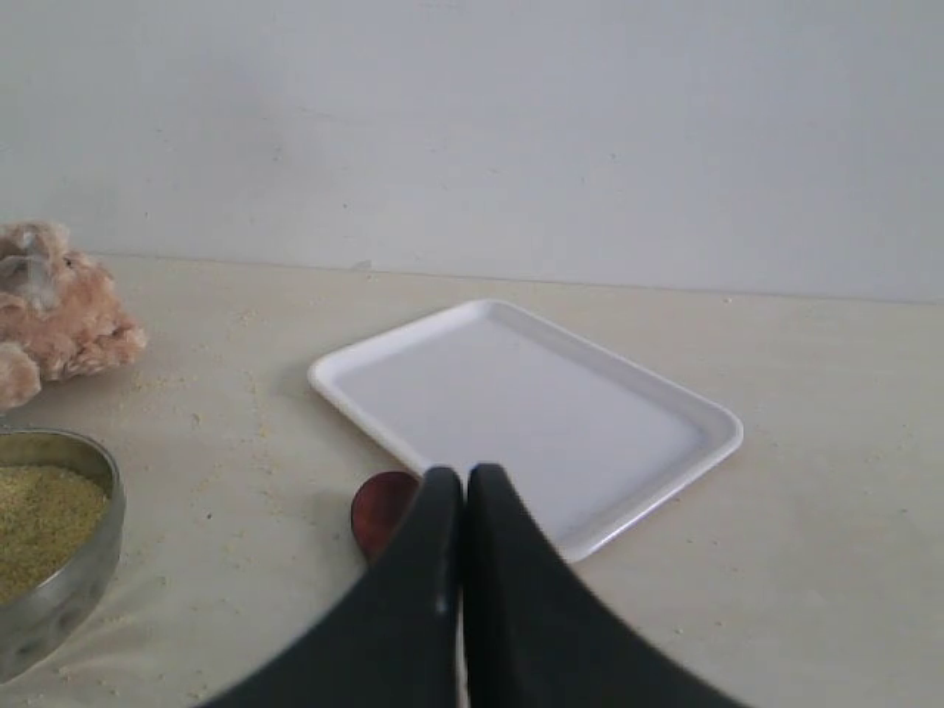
the bowl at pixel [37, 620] left/right of gripper	left
gripper-frame up/down to the bowl	down: 145 millimeters
jaw tip to the tray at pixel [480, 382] distance	411 millimeters
the bowl ahead of fingertips along the gripper's axis	138 millimeters
the spoon left or right of hand	left
